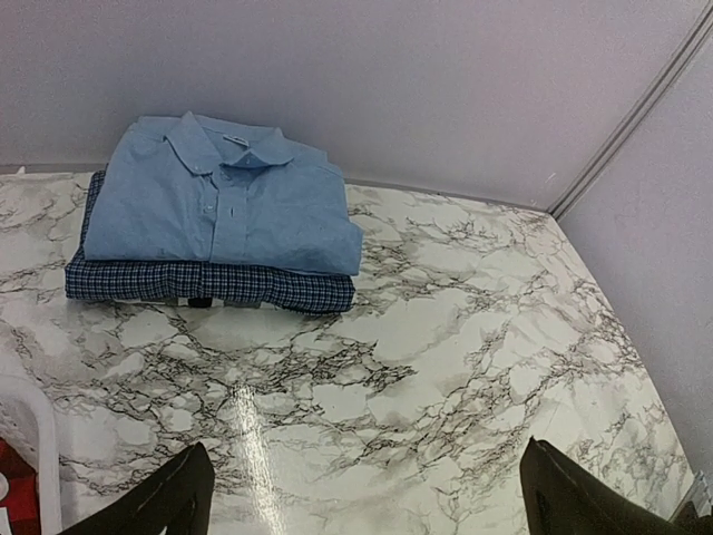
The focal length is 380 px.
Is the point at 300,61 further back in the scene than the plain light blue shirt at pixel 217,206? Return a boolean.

true

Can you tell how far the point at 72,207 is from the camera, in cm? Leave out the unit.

36.5

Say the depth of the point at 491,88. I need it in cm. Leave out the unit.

53.8

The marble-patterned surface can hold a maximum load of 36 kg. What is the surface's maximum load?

36 kg

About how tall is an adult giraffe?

An adult giraffe is usually about 4.3 to 5.5 metres tall.

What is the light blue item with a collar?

It is a button-up shirt.

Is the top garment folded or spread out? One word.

Folded

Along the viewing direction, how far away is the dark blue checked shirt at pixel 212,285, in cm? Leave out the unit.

32.2

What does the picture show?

Folded clothing is stacked on a marble-patterned surface against a pale wall, with part of a white container at the left and dark gripper fingers at the bottom.

